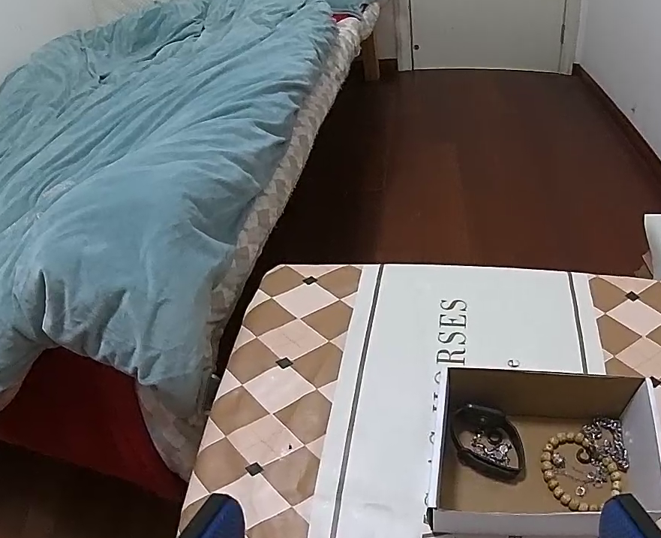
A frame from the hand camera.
Find the distance between the checked tablecloth at (295, 427) and pixel (306, 22).
Approximately 113.3 cm
Find the distance between the open white cardboard box at (657, 439) and the teal duvet at (78, 187).
Approximately 66.1 cm
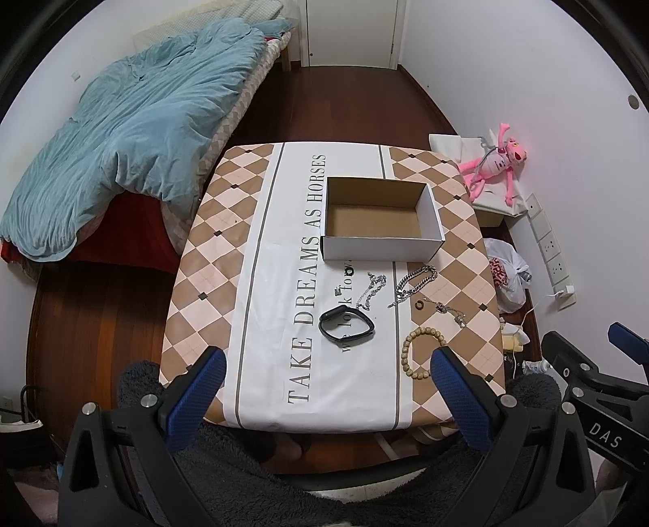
Find the distance between the black wristband at (346, 323) and the empty white cardboard box at (381, 219).
Approximately 19.8 cm
Find the distance between pixel (349, 330) and the blue quilt at (134, 134).
Approximately 58.8 cm
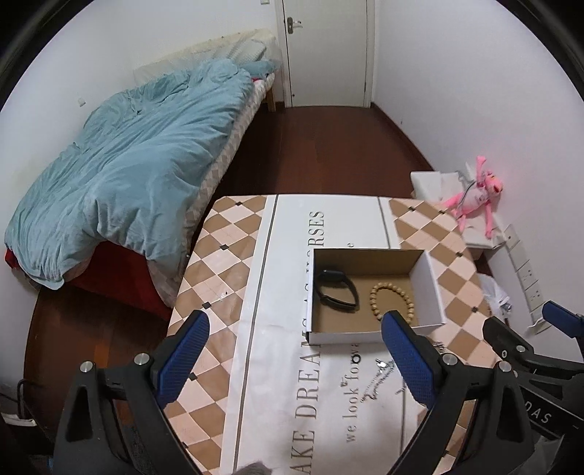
Find the distance between the white printed paper at (292, 402) and pixel (388, 156).
Approximately 156.8 cm
Find the distance between the blue duvet at (139, 164) and the open white cardboard box at (433, 289).
Approximately 57.6 cm
